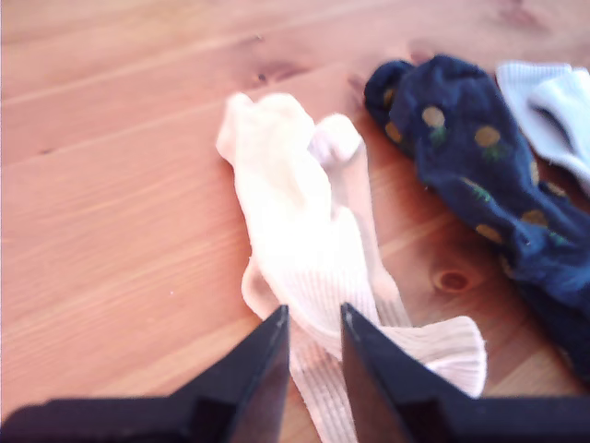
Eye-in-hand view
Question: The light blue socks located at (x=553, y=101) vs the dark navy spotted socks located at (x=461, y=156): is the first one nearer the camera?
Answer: No.

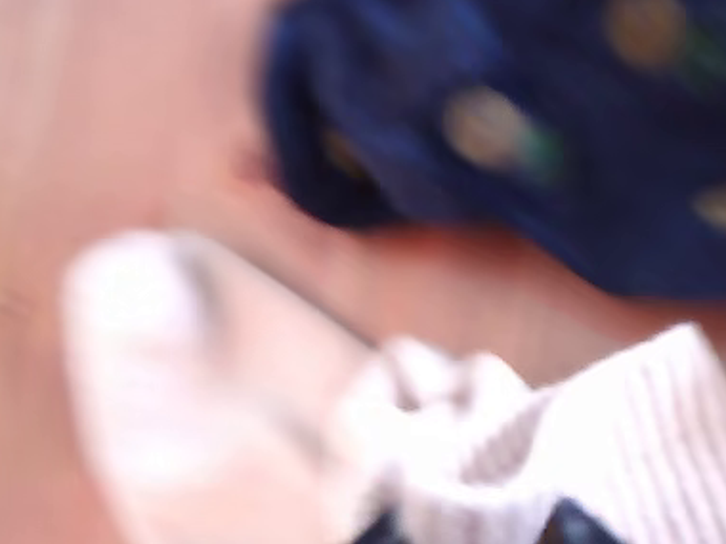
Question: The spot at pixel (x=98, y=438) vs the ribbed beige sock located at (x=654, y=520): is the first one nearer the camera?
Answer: No.

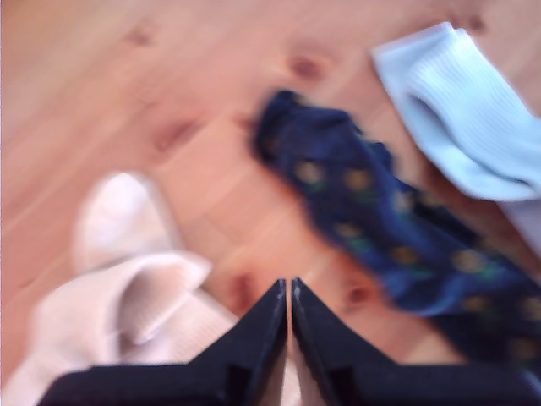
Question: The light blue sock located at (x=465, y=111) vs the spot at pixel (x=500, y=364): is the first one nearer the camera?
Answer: No.

